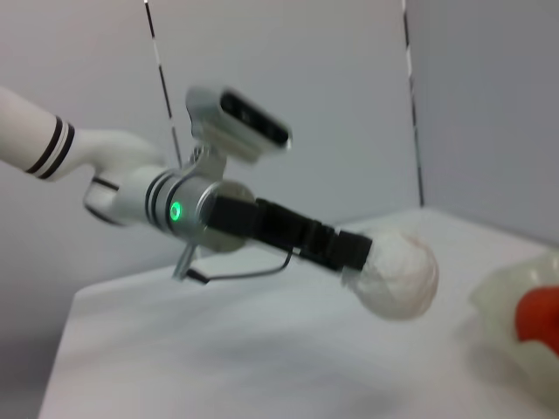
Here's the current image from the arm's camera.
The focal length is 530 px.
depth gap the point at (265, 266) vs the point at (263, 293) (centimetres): 10
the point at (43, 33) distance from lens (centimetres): 74
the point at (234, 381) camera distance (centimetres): 47
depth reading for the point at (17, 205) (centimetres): 78
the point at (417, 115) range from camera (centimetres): 89
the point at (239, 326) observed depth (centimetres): 58
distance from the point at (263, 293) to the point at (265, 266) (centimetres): 10
